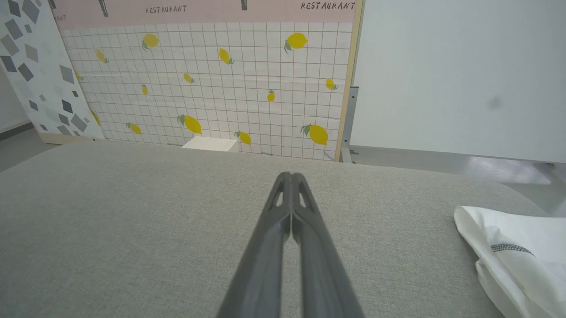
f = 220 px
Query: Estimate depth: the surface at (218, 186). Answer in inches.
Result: Roughly 13.9 in from the viewpoint.
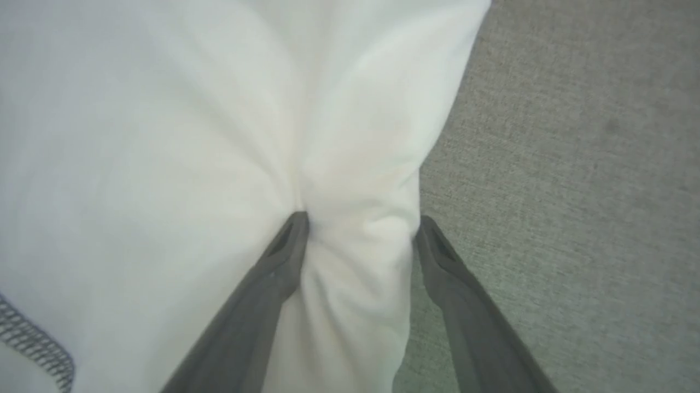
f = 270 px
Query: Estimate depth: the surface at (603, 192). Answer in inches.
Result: Roughly 3.9 in from the viewpoint.
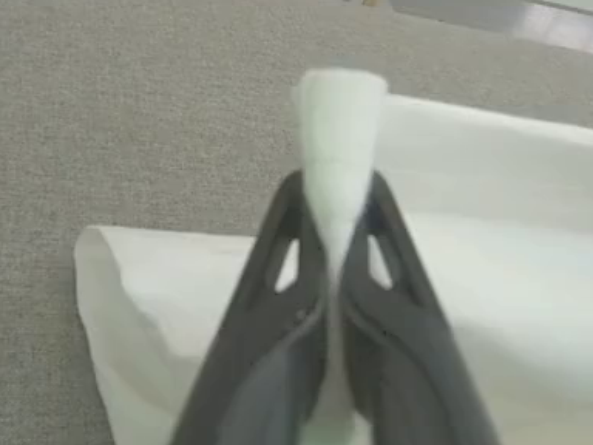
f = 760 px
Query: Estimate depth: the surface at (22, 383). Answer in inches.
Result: Roughly 8.6 in from the viewpoint.
